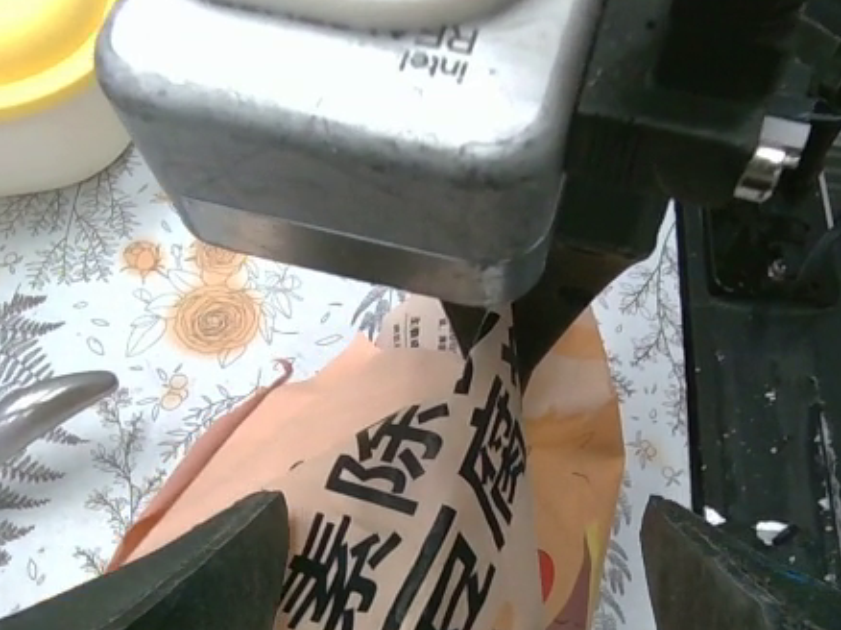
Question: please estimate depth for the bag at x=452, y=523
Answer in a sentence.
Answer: The camera is 142 mm from the bag.

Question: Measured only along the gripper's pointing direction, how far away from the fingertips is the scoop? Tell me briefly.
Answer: About 109 mm, forward only.

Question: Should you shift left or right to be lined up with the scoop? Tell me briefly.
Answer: Should be left.

